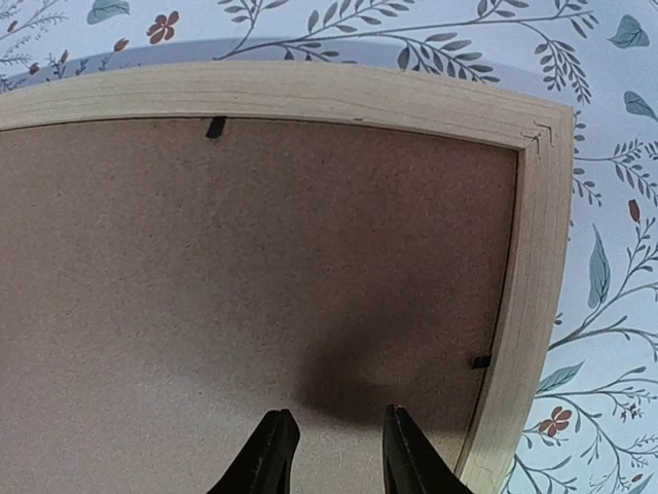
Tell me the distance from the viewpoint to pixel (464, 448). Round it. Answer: 10 cm
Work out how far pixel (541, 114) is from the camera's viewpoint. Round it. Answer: 9 cm
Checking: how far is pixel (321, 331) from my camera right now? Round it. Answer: 10 cm
